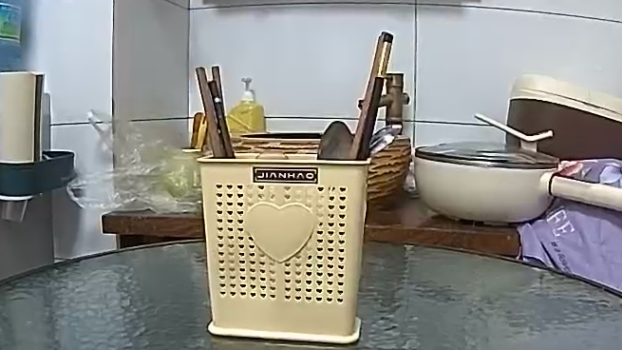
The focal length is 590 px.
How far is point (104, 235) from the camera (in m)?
1.21
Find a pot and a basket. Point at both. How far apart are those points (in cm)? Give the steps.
Pot: at (475, 184), depth ≈ 98.7 cm
Basket: at (285, 222), depth ≈ 48.4 cm
Offset in the image plane ≈ 33.9 cm
Depth offset = 98.7 - 48.4 = 50.3 cm
Total distance = √(offset in the image plane² + depth offset²) = √(33.9² + 50.3²) = 60.7 cm
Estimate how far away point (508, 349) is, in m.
0.49
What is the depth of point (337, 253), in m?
0.49
